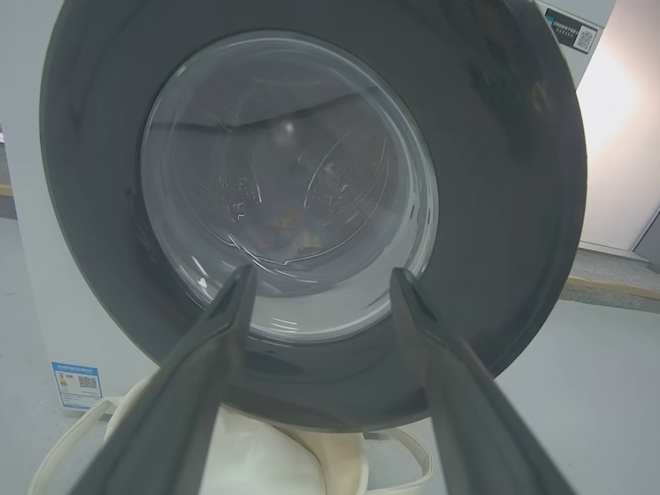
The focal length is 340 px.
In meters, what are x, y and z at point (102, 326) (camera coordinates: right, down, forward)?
(-0.326, 0.113, 0.483)

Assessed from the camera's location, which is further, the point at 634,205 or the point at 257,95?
the point at 634,205

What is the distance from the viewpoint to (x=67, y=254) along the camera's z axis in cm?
42.2

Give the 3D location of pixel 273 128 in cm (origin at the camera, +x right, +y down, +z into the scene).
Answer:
(-6.5, -13.6, 38.7)

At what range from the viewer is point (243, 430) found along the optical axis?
0.531 metres

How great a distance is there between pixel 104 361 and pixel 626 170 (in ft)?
6.756

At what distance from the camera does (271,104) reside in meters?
0.366

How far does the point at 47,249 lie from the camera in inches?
16.40

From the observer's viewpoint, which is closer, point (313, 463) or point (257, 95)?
point (257, 95)

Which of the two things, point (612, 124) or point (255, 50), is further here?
point (612, 124)

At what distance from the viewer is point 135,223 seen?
39.4 cm

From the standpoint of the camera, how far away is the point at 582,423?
84.2cm

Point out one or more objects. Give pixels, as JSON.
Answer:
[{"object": "clothes", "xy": [290, 232]}]

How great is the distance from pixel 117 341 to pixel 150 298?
13.9cm

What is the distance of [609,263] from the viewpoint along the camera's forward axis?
161.5 centimetres

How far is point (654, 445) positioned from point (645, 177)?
129.1 centimetres

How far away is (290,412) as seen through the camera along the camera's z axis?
0.380 metres

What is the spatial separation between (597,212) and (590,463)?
131.8 cm
